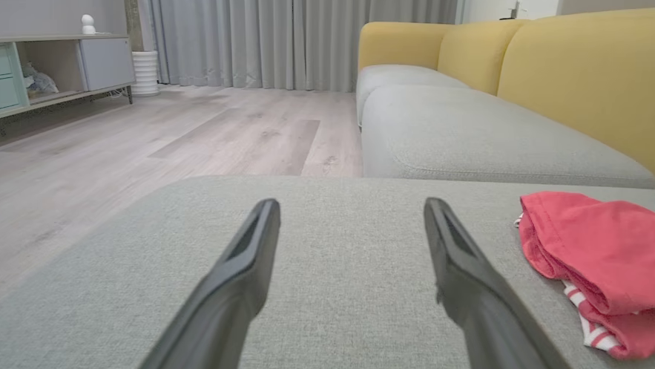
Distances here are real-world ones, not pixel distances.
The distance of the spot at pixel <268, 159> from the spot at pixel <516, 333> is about 1.67 meters.
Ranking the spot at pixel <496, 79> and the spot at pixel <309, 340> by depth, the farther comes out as the spot at pixel <496, 79>.
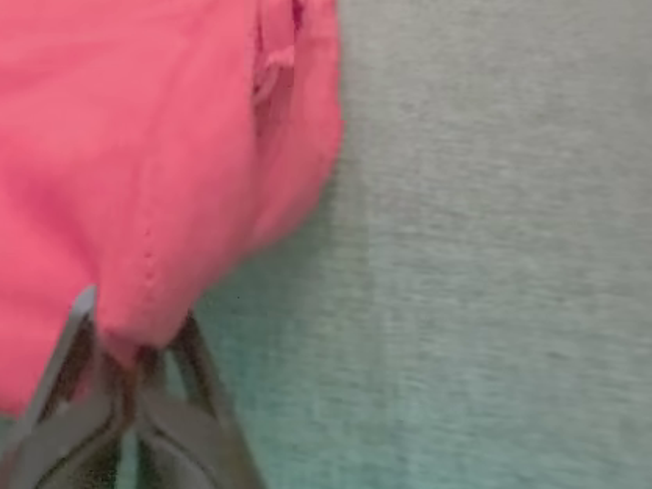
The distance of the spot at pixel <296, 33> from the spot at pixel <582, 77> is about 0.07 meters.
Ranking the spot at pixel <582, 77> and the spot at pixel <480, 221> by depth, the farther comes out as the spot at pixel <582, 77>.
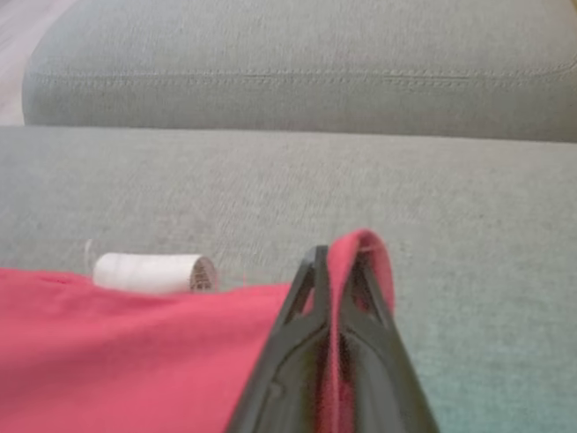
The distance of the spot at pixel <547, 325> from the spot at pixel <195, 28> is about 0.37 meters.
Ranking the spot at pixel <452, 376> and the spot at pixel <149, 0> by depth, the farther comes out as the spot at pixel <149, 0>.
